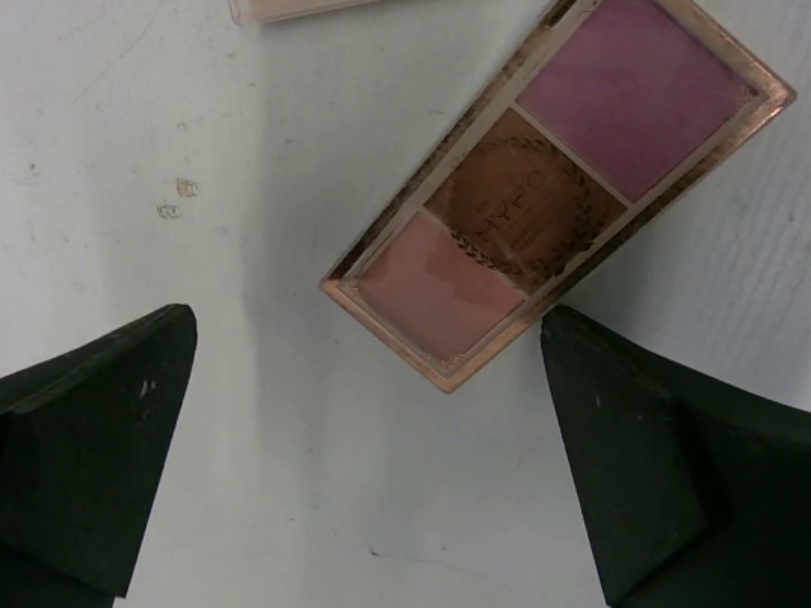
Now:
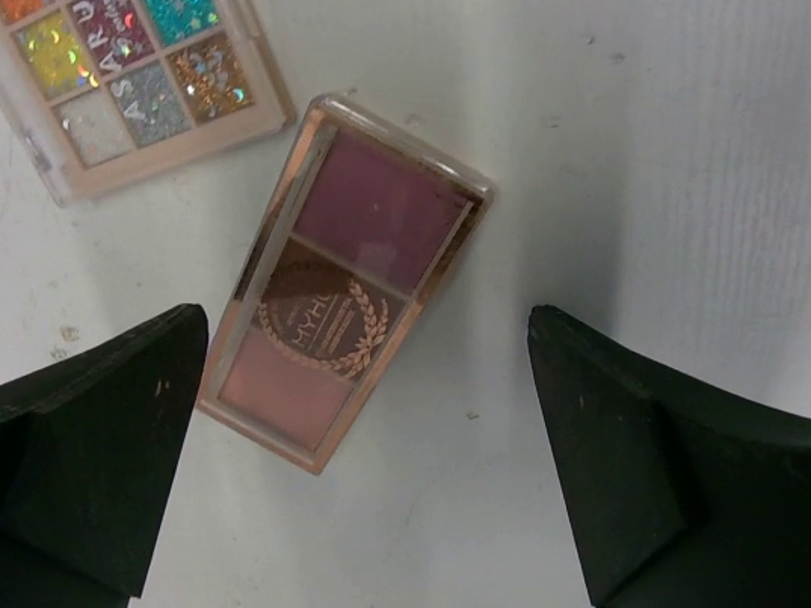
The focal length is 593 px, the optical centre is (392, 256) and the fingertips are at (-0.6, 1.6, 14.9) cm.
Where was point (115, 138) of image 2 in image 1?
out of view
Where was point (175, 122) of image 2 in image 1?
out of view
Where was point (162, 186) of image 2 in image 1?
[357, 24]
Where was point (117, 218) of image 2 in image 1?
[289, 54]
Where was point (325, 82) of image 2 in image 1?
out of view
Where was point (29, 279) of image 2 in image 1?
[155, 116]
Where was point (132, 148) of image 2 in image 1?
out of view
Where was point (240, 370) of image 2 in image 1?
[391, 261]
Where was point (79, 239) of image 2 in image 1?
[230, 74]
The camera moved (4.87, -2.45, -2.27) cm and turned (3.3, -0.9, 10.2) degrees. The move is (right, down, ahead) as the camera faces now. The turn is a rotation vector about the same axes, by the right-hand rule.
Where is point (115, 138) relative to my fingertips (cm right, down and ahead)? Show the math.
Match in image 1: out of view, so can't triangulate
Estimated depth: about 15.3 cm
Right of the camera = (x - centre x) * depth / focal length = (115 - 392) * 15.3 / 593 = -7.1 cm
Down from the camera = (y - centre y) * depth / focal length = (138 - 256) * 15.3 / 593 = -3.0 cm
From the fingertips = (right, down, depth) - fingertips = (-7.1, -3.0, 15.3) - (-0.6, 1.6, 14.9) = (-6.5, -4.6, 0.4) cm
Between the fingers? no
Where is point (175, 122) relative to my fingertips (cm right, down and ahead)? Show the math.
Match in image 1: out of view, so can't triangulate
Estimated depth: about 14.7 cm
Right of the camera = (x - centre x) * depth / focal length = (175 - 392) * 14.7 / 593 = -5.4 cm
Down from the camera = (y - centre y) * depth / focal length = (122 - 256) * 14.7 / 593 = -3.3 cm
From the fingertips = (right, down, depth) - fingertips = (-5.4, -3.3, 14.7) - (-0.6, 1.6, 14.9) = (-4.8, -4.9, -0.2) cm
Between the fingers? no
